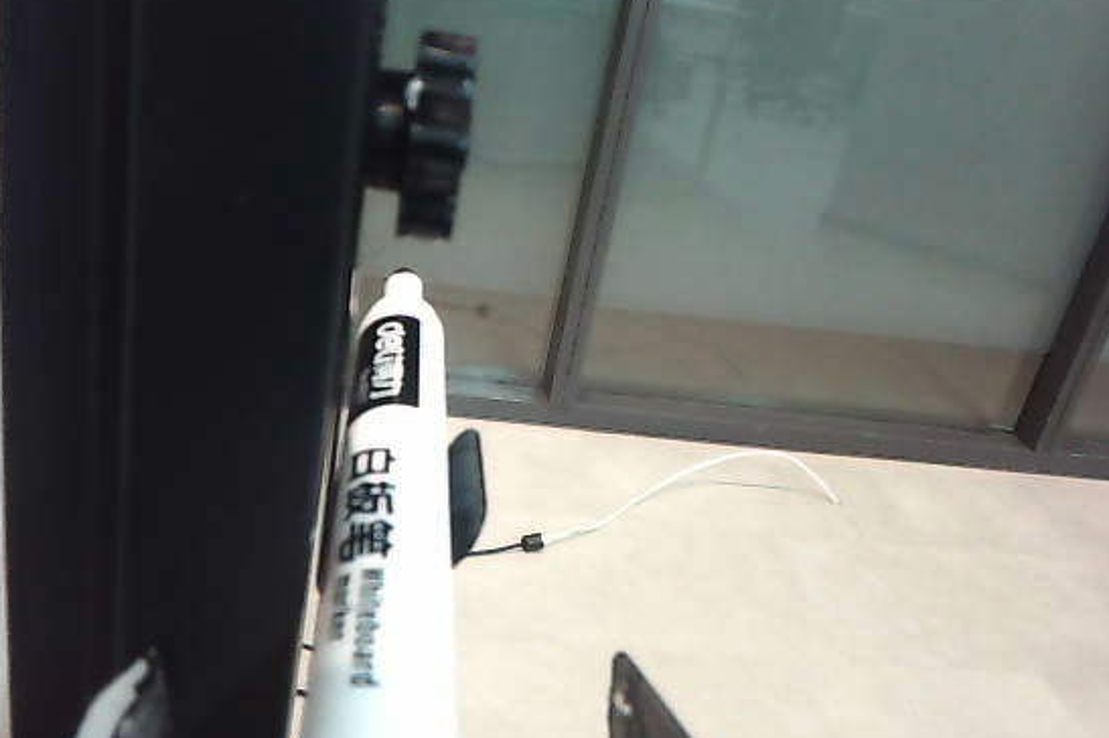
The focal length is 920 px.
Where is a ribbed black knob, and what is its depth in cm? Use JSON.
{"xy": [426, 130], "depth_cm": 9.0}
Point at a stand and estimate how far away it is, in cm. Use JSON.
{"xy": [193, 313], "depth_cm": 9.0}
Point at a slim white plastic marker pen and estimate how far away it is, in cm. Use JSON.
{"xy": [390, 534], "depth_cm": 10.1}
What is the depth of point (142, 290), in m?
0.088
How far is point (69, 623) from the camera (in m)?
0.105
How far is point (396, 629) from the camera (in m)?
0.090
